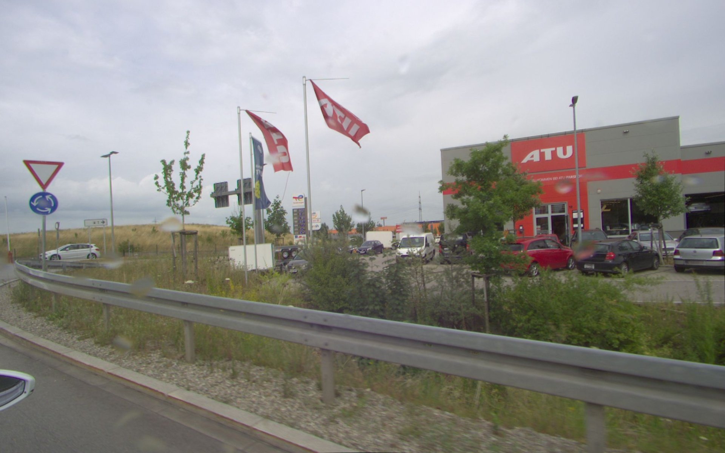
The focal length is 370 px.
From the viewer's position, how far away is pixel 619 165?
94.4ft

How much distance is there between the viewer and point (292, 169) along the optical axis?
57.7 ft

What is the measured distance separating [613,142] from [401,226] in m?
34.5

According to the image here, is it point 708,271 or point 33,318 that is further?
point 708,271

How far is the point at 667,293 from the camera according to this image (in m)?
11.5

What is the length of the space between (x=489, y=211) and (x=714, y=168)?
29.4 metres

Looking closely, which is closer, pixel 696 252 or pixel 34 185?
pixel 34 185

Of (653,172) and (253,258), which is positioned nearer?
(653,172)

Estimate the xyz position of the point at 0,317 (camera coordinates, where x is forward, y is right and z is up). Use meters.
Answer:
(6.38, -6.24, -1.39)

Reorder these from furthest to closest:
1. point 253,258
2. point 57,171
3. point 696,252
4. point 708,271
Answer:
point 253,258
point 708,271
point 696,252
point 57,171

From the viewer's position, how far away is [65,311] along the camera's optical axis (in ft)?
21.8

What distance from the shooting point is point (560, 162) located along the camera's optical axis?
30.4 metres

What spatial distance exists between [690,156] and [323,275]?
31.5m

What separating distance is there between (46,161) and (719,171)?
38.6m

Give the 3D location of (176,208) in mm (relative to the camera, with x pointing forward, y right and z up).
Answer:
(13107, -6588, 829)

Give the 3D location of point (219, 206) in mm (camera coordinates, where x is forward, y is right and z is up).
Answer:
(47000, -18246, 3309)

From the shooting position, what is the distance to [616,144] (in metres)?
28.8

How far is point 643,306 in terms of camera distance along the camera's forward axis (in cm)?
990

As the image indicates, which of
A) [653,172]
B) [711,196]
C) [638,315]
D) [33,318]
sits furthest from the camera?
[711,196]

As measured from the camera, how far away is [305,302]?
11609mm

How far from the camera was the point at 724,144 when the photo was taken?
88.8ft

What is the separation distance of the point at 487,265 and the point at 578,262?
7.63m

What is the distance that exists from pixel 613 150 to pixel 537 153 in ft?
17.6
